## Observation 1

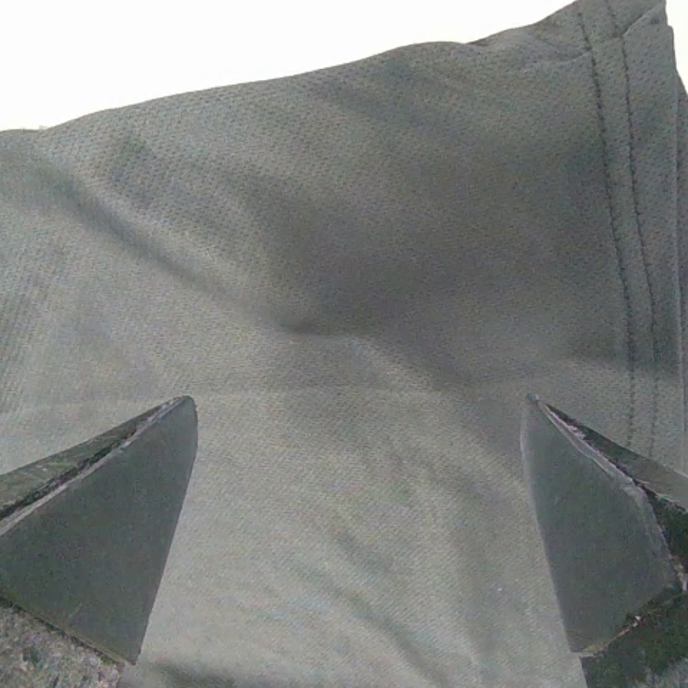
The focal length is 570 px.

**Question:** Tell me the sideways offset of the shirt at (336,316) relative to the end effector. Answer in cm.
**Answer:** Left by 0.7 cm.

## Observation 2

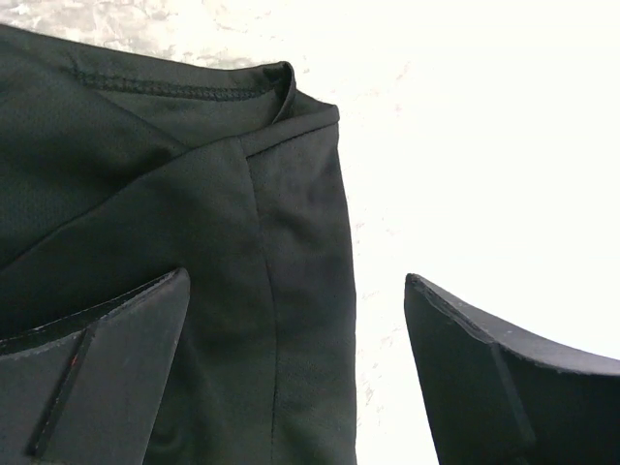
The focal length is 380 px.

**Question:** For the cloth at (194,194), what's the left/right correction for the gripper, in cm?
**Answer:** Left by 3.8 cm.

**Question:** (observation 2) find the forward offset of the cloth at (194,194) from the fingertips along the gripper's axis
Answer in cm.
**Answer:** 2.2 cm.

